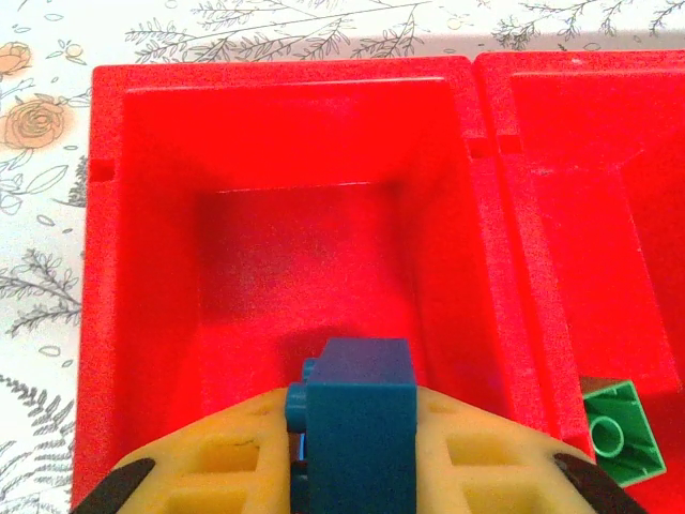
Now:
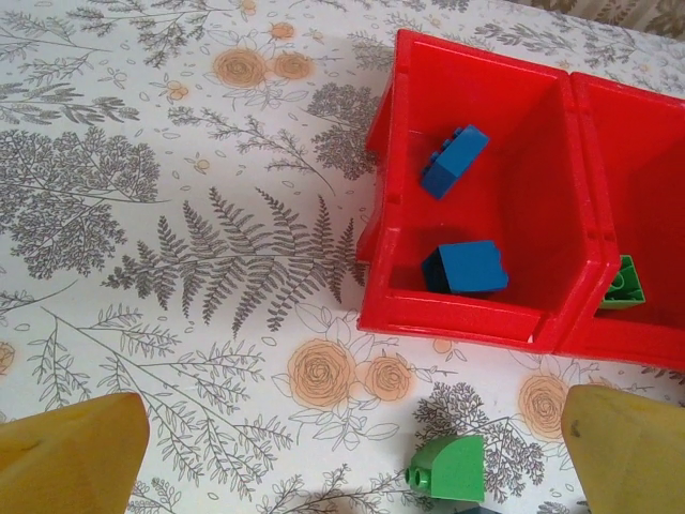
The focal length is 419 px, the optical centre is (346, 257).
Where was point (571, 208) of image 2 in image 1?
[498, 380]
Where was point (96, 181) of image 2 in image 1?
out of view
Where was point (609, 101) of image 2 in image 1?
[561, 89]
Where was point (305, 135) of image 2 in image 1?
[71, 249]
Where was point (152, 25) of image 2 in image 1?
out of view
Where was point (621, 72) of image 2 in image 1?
out of view
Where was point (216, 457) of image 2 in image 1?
out of view
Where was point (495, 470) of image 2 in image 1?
out of view
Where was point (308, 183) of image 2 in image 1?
hidden
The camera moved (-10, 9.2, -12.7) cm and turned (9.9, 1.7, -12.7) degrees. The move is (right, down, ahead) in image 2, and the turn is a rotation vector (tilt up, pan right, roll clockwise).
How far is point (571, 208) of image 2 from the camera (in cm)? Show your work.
Match in image 1: (498, 380)
Lens distortion: small
Corrected for the turn = (498, 380) rotated by (-9.9, -1.7, 12.7) degrees = (454, 494)
Disparity in y = 494 - 208 = 286 px
Pixels from centre = 494 - 257 = 237 px
Depth = (focal length × move down - pixels from centre × move ahead) / disparity = (419 × 9.2 - 237 × (-12.7)) / 286 = (3854.8 - (-3009.9)) / 286 = 6864.7 / 286 = 24.0 cm
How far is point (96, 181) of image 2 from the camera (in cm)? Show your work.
Match in image 1: out of view, so can't triangulate
Depth ≈ 26.7 cm
